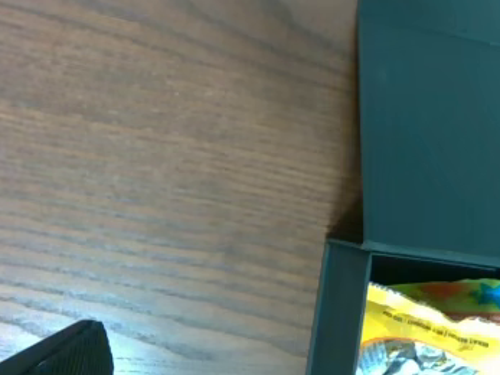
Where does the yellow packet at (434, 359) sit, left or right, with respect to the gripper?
right

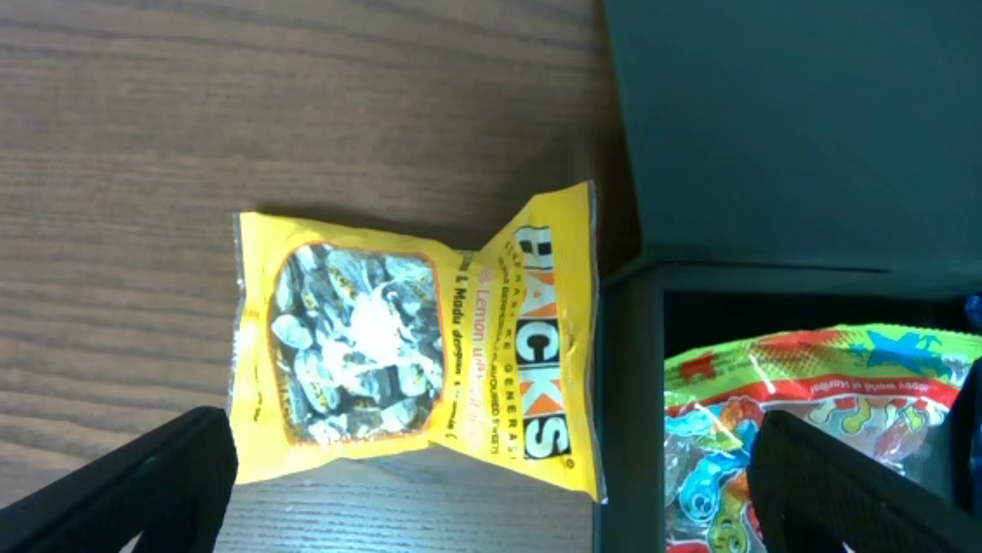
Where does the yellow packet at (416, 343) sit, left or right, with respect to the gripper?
left

